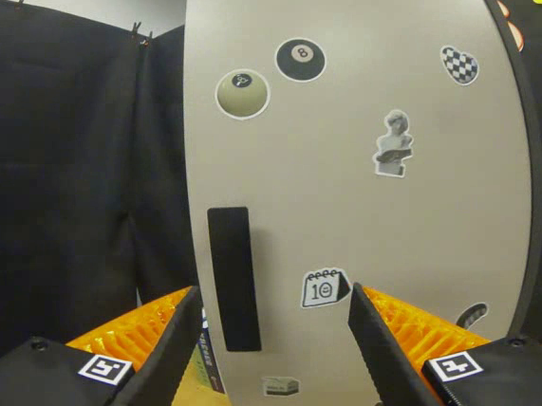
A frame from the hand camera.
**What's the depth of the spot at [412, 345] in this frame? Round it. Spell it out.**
Ten centimetres

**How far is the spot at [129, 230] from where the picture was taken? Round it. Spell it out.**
Ninety-nine centimetres

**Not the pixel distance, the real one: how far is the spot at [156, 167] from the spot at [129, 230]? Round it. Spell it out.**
Twenty-seven centimetres

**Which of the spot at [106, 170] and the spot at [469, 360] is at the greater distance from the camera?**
The spot at [106, 170]

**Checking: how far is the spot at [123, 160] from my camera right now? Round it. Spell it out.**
Ninety-eight centimetres

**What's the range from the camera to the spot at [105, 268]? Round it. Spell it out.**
Eighty-nine centimetres

